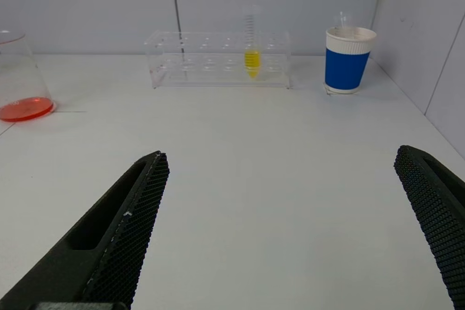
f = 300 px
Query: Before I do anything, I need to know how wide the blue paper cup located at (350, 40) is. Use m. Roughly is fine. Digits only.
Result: 0.06
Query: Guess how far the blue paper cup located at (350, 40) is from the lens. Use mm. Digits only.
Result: 441
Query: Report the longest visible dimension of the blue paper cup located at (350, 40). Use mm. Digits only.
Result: 109
